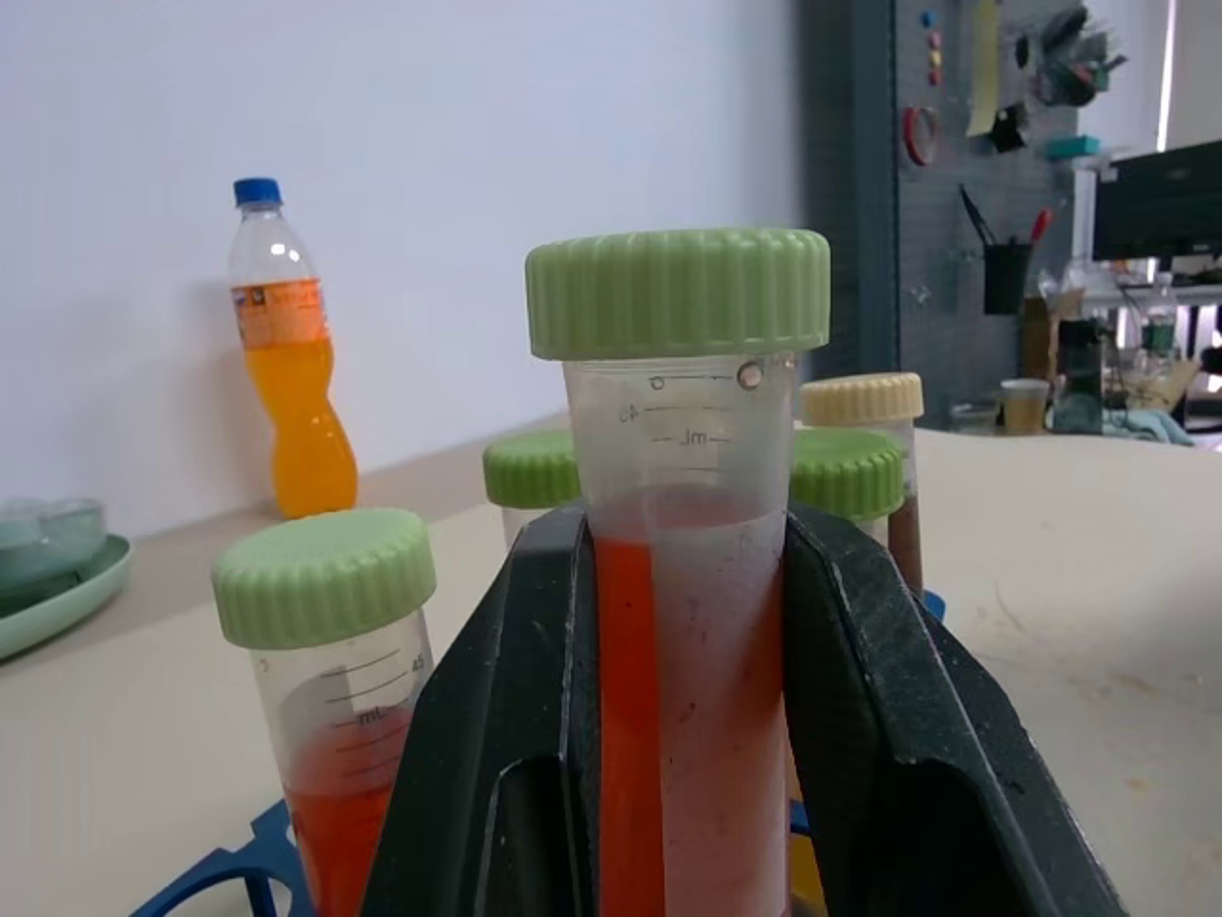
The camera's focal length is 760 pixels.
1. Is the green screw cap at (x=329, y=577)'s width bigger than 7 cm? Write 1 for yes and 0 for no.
0
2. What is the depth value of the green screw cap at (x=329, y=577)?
Roughly 11.9 cm
